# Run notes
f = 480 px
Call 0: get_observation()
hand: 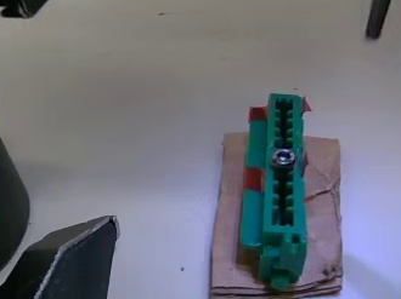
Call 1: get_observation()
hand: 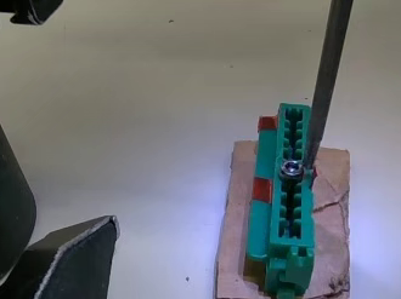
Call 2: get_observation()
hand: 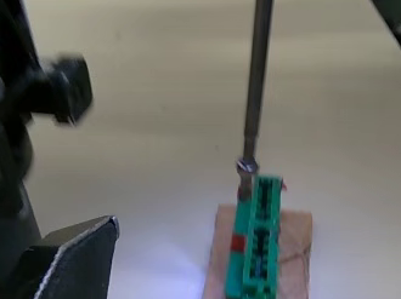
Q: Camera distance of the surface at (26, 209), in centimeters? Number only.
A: 11.9
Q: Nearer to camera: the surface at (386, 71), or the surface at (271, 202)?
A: surface at (271, 202)
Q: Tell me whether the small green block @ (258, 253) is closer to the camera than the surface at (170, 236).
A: Yes
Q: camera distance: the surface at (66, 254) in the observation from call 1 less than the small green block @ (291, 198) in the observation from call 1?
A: Yes
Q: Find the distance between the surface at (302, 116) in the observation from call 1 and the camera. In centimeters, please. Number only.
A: 11.1
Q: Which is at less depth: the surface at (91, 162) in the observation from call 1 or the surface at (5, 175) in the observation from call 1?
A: surface at (5, 175) in the observation from call 1
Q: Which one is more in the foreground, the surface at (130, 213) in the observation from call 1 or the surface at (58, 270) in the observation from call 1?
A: surface at (58, 270) in the observation from call 1
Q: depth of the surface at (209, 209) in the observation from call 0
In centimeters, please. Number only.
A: 11.2
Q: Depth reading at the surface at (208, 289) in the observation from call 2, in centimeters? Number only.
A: 12.1
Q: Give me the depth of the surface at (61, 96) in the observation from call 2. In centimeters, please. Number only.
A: 9.8
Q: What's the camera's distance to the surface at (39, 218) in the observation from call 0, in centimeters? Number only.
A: 11.2
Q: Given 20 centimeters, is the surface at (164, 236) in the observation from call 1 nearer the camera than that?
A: Yes
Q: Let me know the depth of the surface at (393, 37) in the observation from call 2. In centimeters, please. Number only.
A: 28.3
